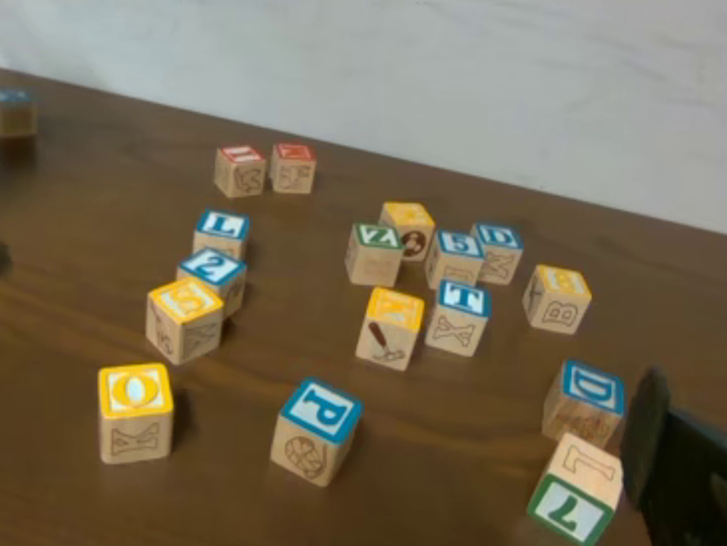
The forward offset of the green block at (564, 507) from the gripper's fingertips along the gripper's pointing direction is 13.7 centimetres.
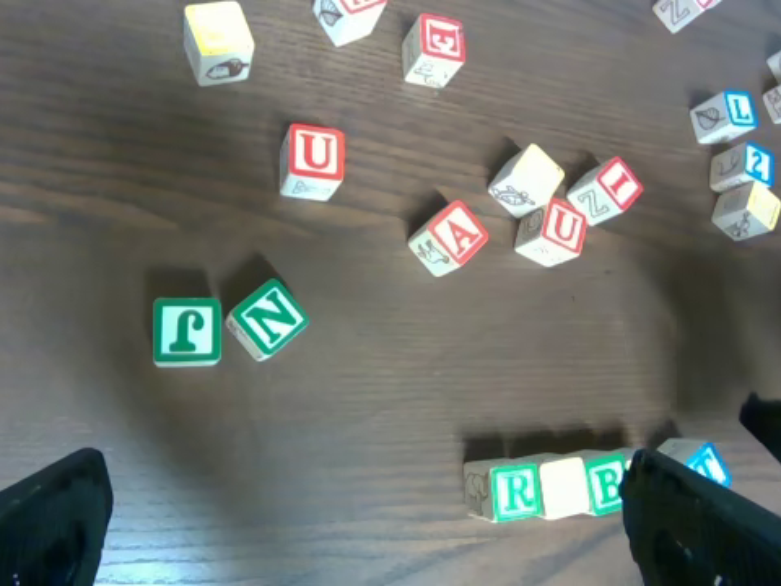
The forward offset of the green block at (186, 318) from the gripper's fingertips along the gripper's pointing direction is 14.7 centimetres.
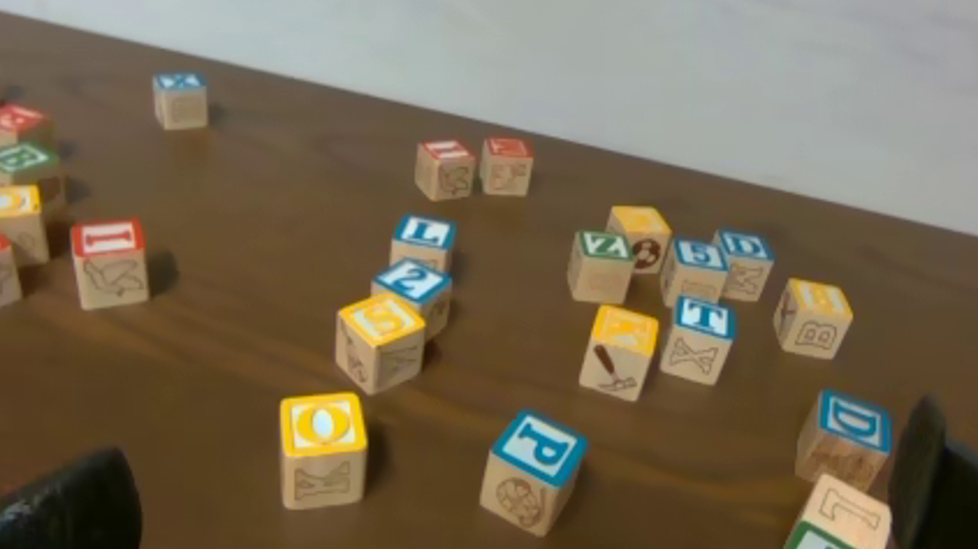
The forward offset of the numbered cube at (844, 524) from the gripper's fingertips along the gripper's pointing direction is 14.1 centimetres.
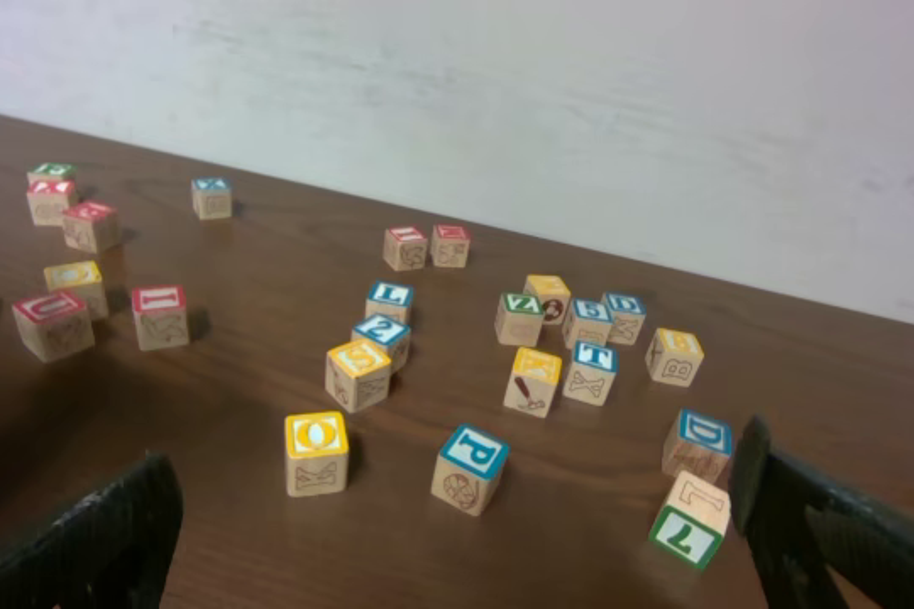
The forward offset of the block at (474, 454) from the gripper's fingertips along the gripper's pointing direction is 15.3 centimetres.
